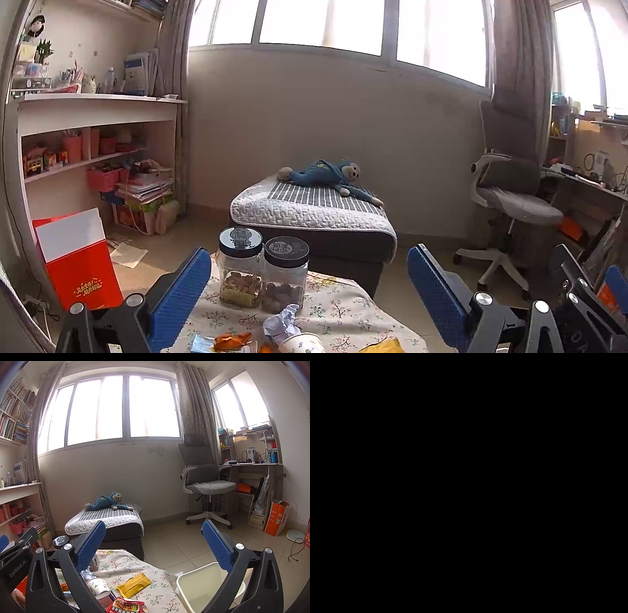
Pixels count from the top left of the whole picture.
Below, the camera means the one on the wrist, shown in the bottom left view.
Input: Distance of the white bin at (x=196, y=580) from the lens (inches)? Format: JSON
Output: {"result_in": 15.0}
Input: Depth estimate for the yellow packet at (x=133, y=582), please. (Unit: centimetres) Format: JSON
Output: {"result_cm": 33.5}
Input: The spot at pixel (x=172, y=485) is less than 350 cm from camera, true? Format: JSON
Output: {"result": true}
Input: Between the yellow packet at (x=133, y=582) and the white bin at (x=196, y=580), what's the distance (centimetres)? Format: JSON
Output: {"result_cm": 26.5}
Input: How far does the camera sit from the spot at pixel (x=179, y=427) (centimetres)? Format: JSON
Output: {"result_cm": 147.3}
